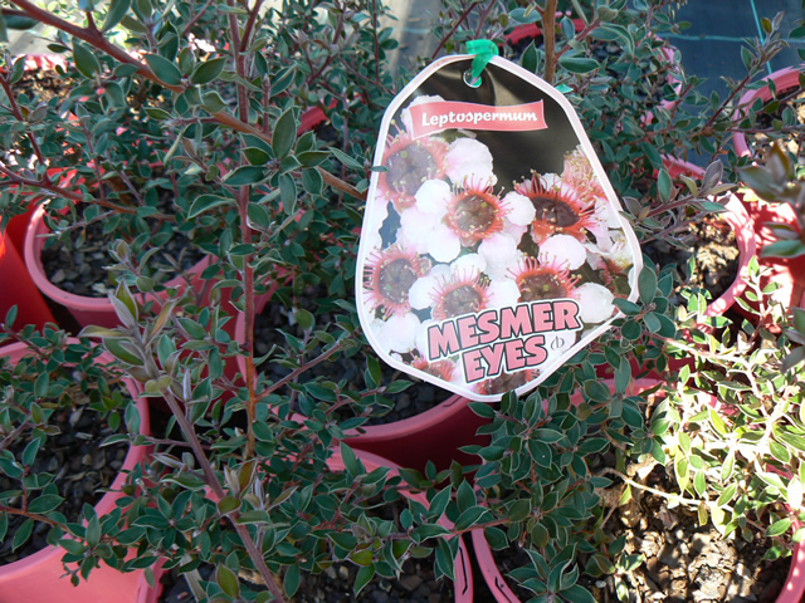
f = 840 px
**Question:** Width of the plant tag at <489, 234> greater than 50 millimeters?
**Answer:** Yep

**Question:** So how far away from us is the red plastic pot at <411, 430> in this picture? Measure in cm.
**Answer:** 41.1 centimeters

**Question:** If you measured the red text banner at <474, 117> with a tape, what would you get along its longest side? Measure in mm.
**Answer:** 44 millimeters

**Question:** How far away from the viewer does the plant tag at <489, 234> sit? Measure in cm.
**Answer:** 28.6 centimeters

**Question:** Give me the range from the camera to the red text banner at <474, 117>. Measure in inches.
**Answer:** 11.0 inches

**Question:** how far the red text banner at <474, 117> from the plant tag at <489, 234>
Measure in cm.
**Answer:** 3.9 centimeters

